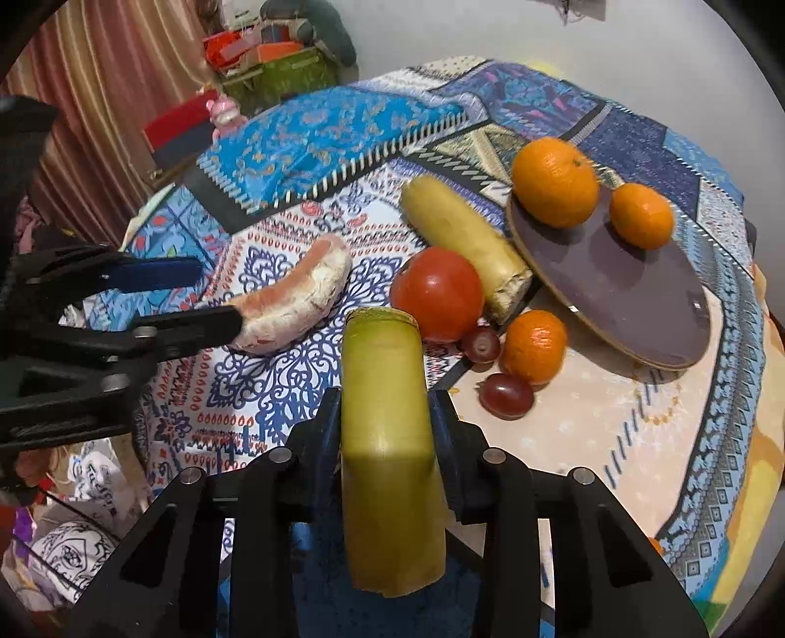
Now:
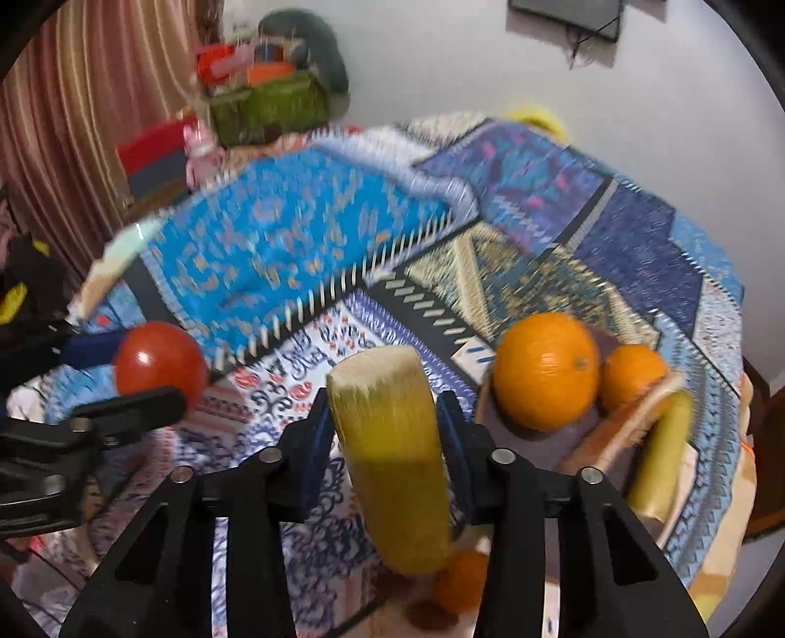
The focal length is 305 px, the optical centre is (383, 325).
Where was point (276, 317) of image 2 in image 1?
[334, 170]
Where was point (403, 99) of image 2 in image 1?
[410, 64]
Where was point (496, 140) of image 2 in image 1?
[498, 71]
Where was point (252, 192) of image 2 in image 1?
[298, 110]
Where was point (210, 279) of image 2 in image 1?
[268, 167]
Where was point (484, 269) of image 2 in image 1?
[498, 148]
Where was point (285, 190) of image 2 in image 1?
[327, 106]
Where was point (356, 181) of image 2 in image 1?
[384, 100]
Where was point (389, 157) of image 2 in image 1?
[409, 88]
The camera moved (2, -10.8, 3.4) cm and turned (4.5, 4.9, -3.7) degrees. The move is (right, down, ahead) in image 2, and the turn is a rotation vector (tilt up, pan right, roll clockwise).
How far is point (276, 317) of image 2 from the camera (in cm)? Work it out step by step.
In image 1: (334, 170)
Lens distortion: too large to triangulate
Estimated depth: about 19.7 cm
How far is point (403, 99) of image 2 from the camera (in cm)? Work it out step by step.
In image 1: (410, 64)
Lens distortion: too large to triangulate
Estimated depth: about 107.4 cm
